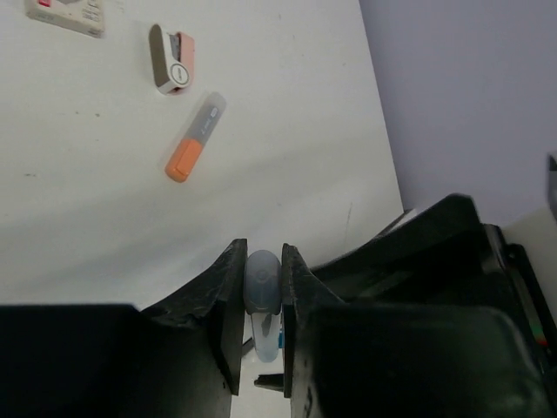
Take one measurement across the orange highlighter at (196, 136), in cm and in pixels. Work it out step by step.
Physical span ≈ 2.4 cm
Endpoints: (186, 131), (206, 142)
Span in the image = √((206 - 186)² + (142 - 131)²) = 23 px
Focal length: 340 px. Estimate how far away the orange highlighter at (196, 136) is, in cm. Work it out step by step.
Depth = focal length × physical span / span in the image = 340 × 2.4 / 23 = 35.5 cm
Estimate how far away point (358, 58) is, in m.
0.684
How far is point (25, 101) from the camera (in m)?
0.263
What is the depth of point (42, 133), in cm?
27.0
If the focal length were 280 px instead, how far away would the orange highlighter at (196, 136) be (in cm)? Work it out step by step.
Depth = focal length × physical span / span in the image = 280 × 2.4 / 23 = 29.2 cm
